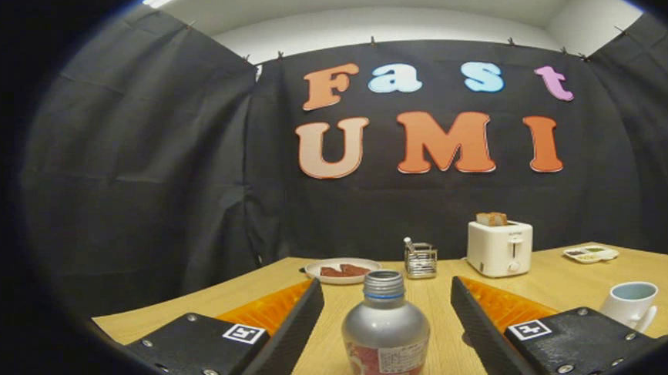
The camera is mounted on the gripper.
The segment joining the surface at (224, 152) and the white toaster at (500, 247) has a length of 127 cm.
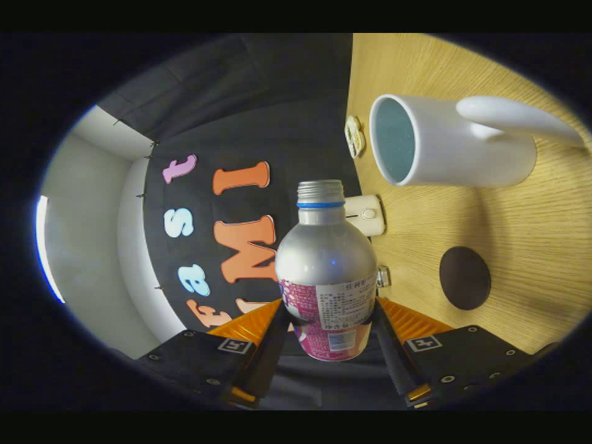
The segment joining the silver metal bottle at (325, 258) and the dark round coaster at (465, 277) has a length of 21 cm.
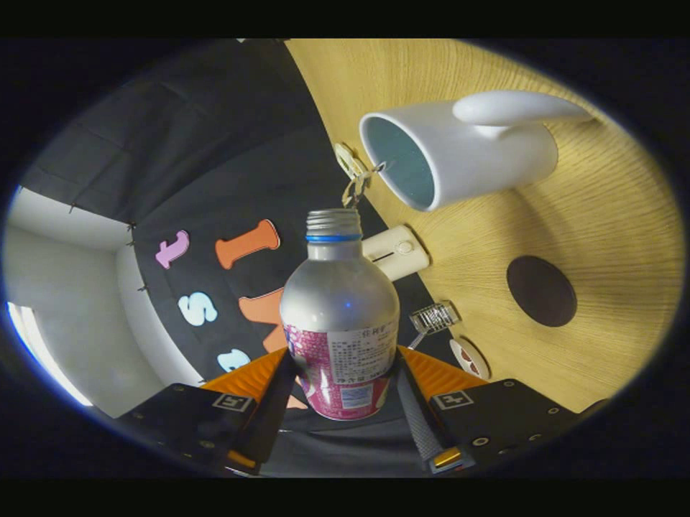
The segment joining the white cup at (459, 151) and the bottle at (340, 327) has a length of 11 cm.
